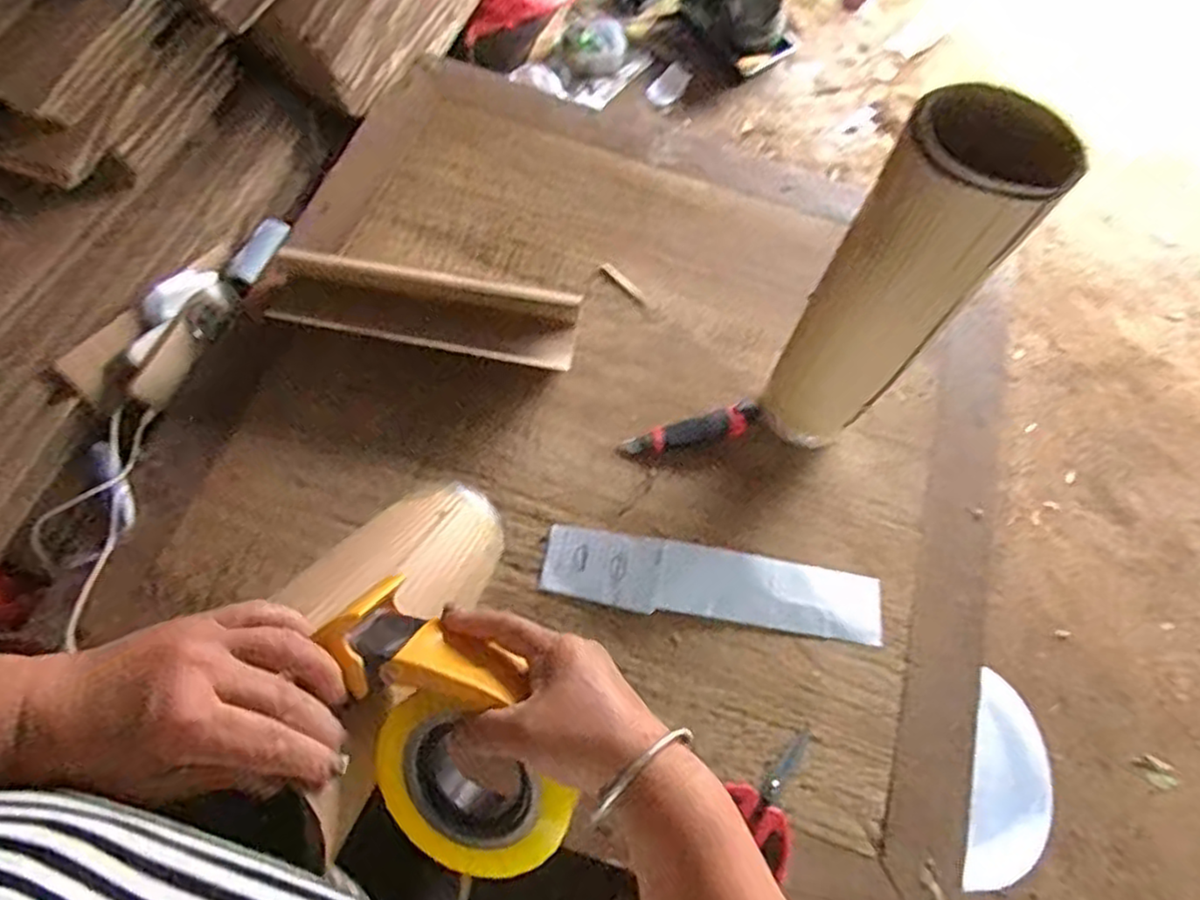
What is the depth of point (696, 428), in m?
0.860
